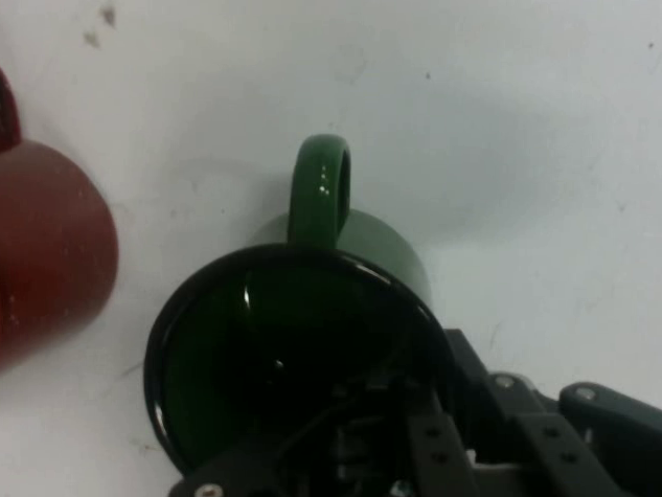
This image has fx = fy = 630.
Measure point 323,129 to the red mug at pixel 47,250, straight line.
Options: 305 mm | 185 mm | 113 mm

113 mm

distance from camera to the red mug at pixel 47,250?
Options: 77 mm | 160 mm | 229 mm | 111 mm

229 mm

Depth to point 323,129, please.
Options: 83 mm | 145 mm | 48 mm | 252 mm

252 mm

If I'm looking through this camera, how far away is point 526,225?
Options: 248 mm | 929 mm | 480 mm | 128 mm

248 mm

